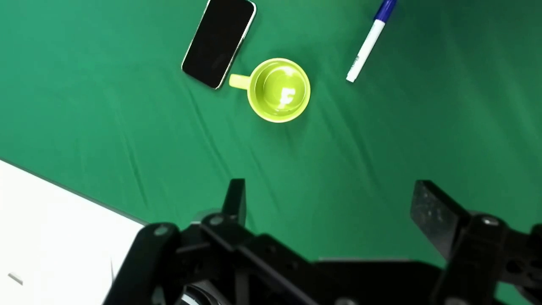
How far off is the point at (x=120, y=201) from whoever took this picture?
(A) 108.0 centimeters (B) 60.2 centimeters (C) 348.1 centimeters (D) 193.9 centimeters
B
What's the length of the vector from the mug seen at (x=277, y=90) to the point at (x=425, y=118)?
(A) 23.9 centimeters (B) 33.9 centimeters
A
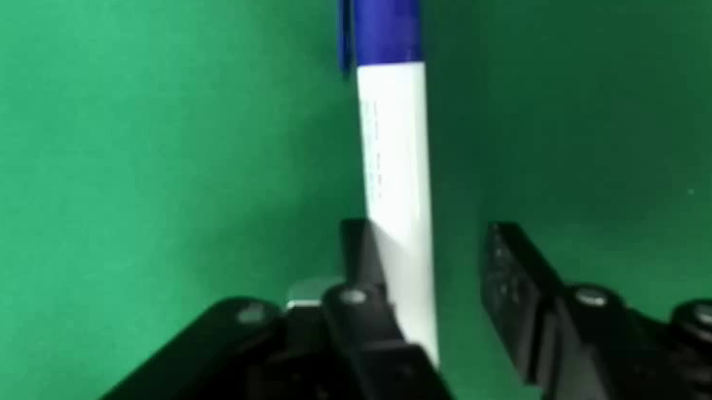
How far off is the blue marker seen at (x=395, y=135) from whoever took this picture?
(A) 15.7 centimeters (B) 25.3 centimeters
A
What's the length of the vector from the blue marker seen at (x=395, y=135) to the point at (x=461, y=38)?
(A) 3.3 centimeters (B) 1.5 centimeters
A
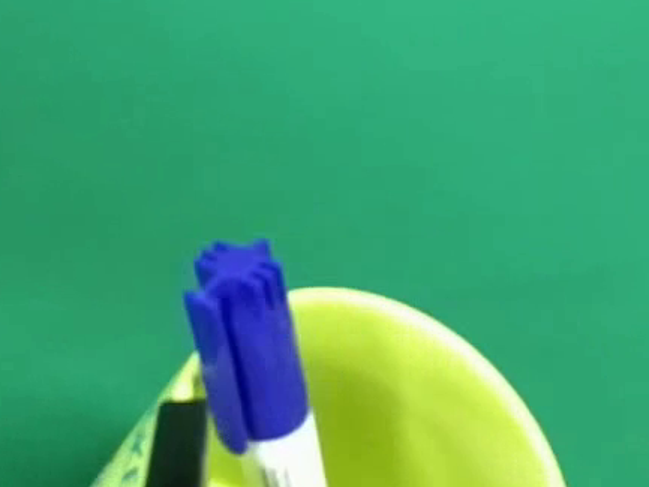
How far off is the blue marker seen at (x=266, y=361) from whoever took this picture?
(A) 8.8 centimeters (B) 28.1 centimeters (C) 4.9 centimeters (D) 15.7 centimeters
D
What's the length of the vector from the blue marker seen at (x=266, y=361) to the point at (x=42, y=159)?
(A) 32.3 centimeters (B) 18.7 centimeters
B
